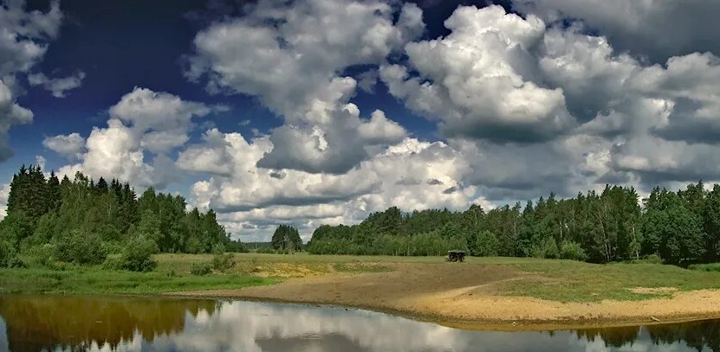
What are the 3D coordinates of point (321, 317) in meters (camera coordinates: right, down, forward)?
(-3.14, 11.68, 52.44)

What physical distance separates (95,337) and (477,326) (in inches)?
1044

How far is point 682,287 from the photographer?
58.8m

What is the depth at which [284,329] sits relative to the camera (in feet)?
151

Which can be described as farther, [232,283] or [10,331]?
[232,283]

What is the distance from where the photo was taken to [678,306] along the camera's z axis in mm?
50180

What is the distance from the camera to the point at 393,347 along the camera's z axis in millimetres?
39065

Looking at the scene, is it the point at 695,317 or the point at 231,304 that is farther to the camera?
the point at 231,304

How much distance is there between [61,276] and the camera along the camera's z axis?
79661 mm

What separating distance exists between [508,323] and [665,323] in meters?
11.8

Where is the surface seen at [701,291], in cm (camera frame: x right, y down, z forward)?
(3141, 1071, 5654)

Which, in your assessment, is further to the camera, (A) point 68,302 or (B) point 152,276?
(B) point 152,276

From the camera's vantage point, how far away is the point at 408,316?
2060 inches

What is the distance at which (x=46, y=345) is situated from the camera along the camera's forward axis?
41.1 meters

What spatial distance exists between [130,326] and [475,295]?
28.3m

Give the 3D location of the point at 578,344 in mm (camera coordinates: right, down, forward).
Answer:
(13398, 10373, 38192)

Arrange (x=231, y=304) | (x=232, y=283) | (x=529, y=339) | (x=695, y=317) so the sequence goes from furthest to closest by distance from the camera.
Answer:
1. (x=232, y=283)
2. (x=231, y=304)
3. (x=695, y=317)
4. (x=529, y=339)

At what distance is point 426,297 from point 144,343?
27.0 meters

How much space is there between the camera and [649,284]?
198 ft

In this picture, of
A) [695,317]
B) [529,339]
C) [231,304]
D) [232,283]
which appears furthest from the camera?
[232,283]

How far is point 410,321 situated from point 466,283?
2770 centimetres

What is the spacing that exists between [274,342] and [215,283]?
3887 centimetres

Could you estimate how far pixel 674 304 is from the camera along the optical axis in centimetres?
5050
